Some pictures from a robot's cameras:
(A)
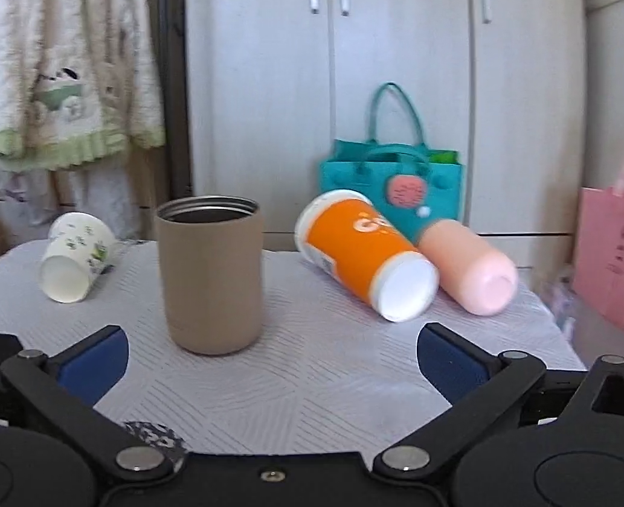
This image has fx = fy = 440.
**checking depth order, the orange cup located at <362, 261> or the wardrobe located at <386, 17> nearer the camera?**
the orange cup

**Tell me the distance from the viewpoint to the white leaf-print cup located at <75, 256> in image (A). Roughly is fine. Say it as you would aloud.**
thirty-six centimetres

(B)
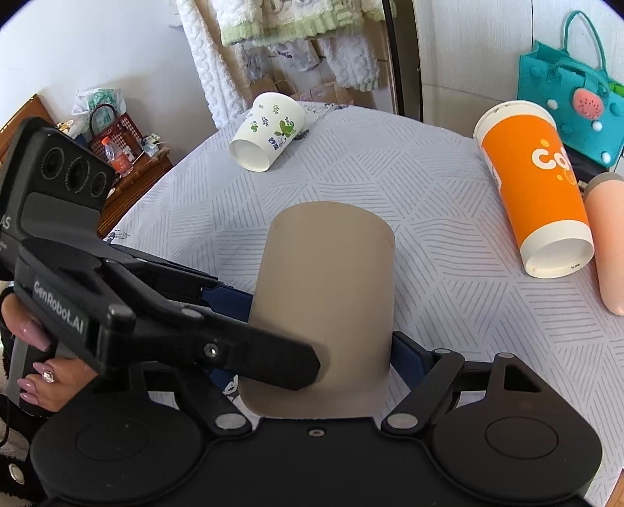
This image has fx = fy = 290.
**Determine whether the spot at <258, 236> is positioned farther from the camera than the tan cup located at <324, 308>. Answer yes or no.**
yes

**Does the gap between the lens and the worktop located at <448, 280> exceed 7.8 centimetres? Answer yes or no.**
yes

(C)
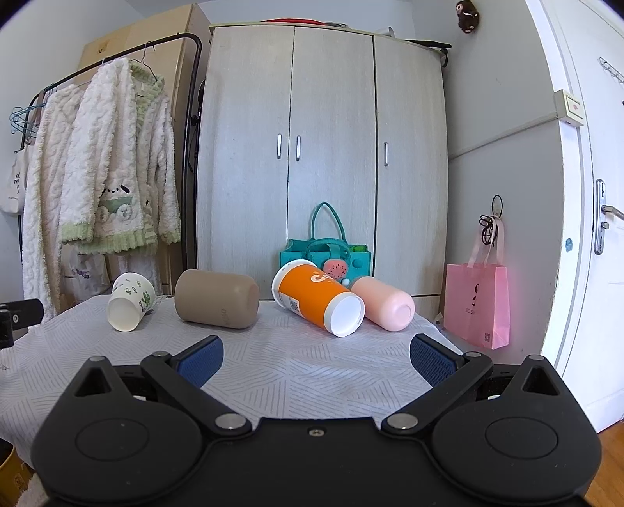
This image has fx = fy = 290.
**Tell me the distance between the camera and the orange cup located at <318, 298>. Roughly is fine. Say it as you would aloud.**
thirty-eight centimetres

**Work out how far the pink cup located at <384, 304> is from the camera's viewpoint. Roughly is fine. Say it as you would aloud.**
thirty-eight centimetres

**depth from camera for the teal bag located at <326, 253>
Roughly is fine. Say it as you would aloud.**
ninety-two centimetres

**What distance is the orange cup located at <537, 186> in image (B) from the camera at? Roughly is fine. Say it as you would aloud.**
fifteen centimetres

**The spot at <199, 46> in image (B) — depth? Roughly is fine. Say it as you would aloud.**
sixty-two centimetres

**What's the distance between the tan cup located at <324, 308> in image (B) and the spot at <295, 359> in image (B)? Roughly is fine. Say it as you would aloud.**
two centimetres

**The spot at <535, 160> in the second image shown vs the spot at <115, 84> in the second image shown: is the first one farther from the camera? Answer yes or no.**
no

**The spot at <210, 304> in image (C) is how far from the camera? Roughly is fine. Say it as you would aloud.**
thirty-six centimetres

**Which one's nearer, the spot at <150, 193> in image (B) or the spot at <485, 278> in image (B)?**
the spot at <485, 278> in image (B)

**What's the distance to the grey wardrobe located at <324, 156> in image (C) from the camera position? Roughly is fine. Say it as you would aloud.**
one hundred five centimetres

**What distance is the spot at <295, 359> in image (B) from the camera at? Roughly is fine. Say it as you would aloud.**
ten centimetres

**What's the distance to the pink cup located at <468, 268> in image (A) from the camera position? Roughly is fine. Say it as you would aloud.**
thirty-seven centimetres

